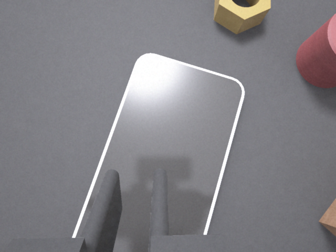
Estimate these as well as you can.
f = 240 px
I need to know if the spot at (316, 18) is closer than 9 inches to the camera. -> Yes
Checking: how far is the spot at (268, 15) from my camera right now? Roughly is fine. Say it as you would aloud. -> Seven inches
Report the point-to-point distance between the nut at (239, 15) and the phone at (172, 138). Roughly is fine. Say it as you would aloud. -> Three inches
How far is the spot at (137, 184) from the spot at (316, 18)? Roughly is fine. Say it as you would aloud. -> Seven inches
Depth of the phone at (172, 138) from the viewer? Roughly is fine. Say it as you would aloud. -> Six inches
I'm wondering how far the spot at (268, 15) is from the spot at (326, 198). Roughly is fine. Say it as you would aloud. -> Five inches
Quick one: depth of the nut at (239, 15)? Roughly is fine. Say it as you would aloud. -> Six inches
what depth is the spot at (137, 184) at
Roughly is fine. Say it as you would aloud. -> Five inches
